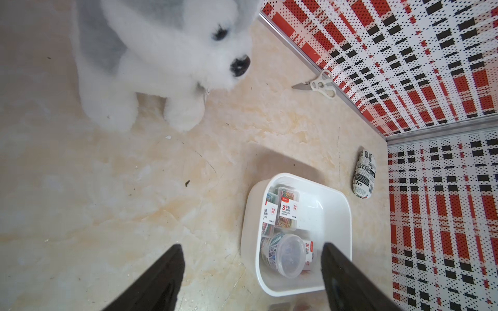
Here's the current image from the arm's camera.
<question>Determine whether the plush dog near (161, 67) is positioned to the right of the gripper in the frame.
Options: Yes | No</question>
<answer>No</answer>
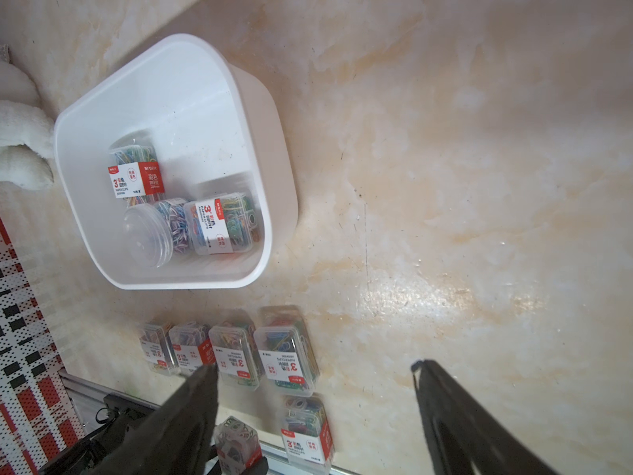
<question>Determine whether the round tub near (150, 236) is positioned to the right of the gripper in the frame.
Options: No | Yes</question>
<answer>No</answer>
